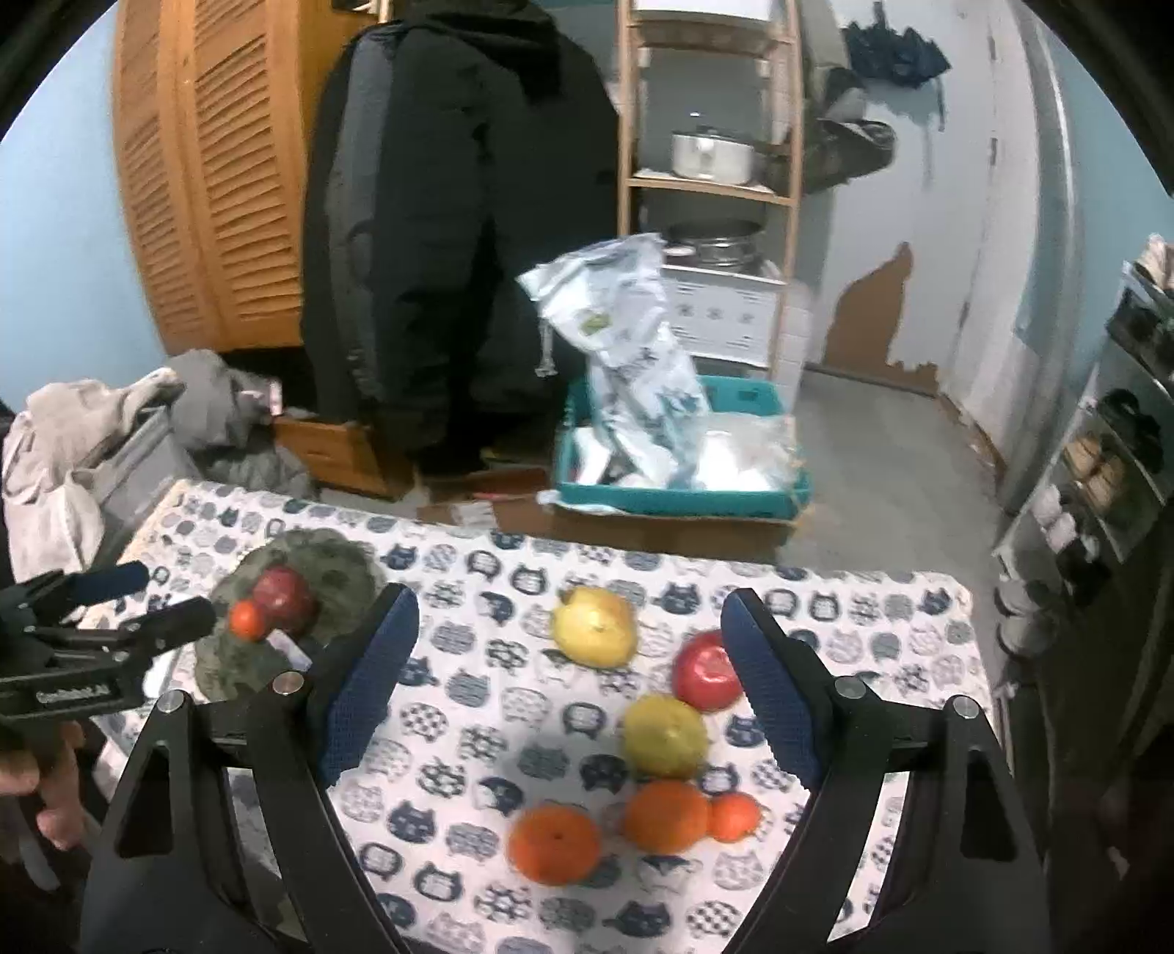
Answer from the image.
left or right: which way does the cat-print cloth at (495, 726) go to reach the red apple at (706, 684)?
right
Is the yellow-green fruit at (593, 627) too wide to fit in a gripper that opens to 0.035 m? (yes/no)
Yes.
